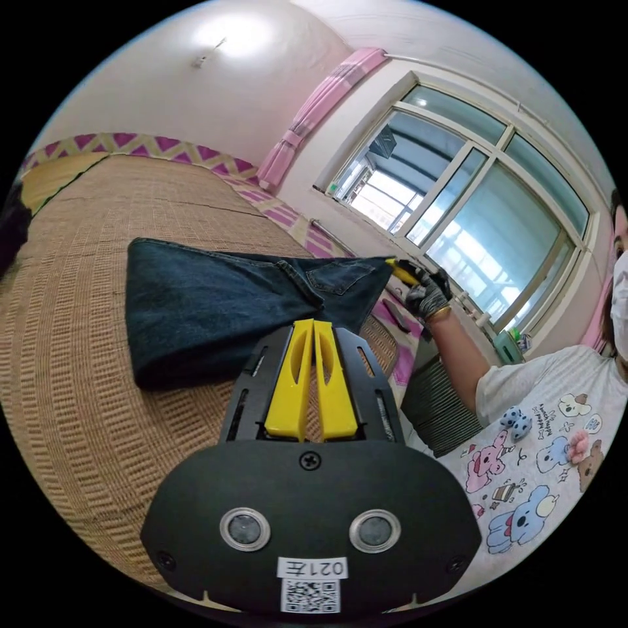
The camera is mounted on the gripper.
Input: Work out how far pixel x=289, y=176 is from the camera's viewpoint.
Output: 60.4 in
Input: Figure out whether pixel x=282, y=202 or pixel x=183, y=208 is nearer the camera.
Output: pixel x=183, y=208
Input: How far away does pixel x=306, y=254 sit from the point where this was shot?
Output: 27.6 in
